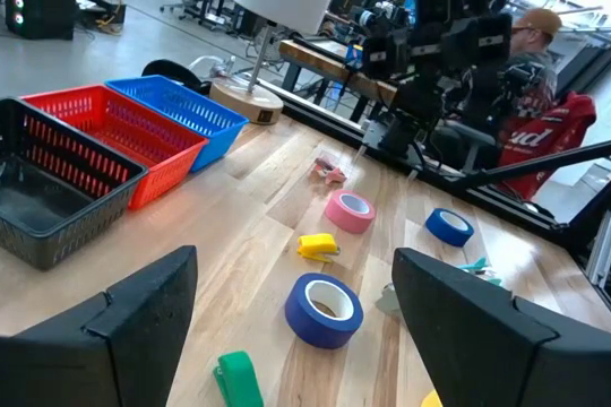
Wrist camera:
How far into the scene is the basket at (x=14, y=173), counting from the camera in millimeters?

339 millimetres

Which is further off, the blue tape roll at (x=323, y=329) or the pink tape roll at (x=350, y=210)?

the pink tape roll

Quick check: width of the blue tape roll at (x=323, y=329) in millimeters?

58 millimetres

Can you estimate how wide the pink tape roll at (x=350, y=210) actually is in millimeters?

58 millimetres

